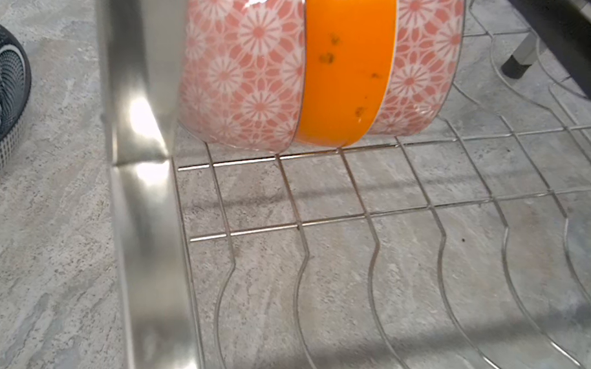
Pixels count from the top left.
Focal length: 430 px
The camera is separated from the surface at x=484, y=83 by 38.7 cm.
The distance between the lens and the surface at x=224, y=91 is 16.8 cm.
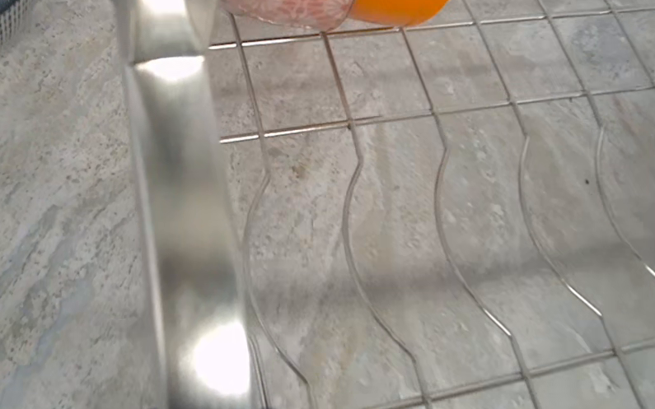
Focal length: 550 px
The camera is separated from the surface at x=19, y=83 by 21.9 cm.
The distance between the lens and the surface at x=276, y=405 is 21.3 cm.
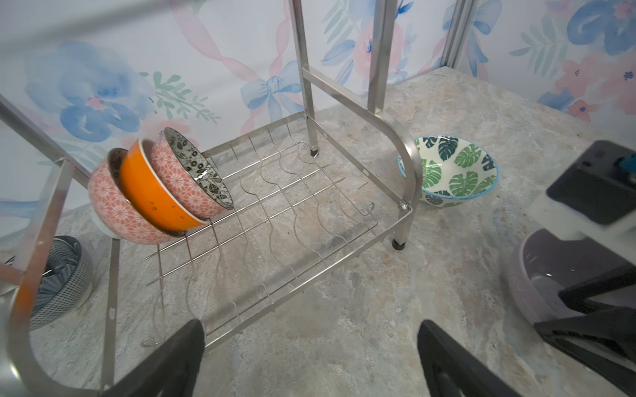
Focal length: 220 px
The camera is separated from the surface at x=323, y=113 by 52.8 cm.
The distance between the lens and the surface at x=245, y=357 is 24.3 cm.
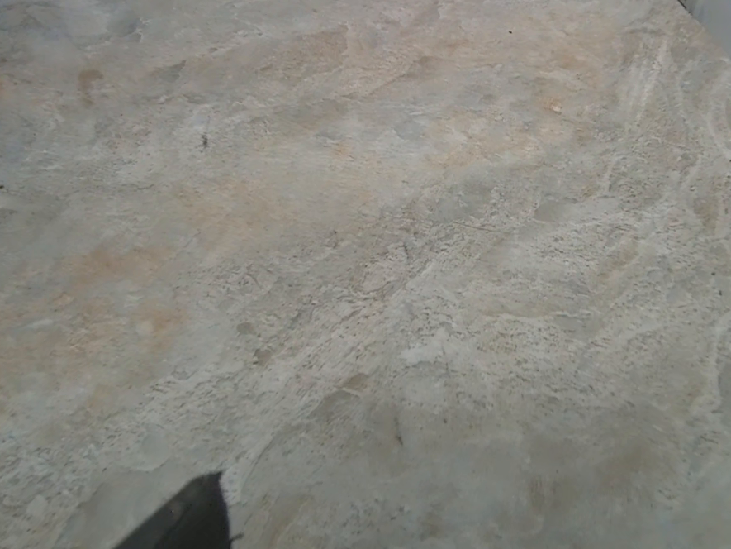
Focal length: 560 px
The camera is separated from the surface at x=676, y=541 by 16.4 cm.
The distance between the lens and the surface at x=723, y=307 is 20.5 cm.
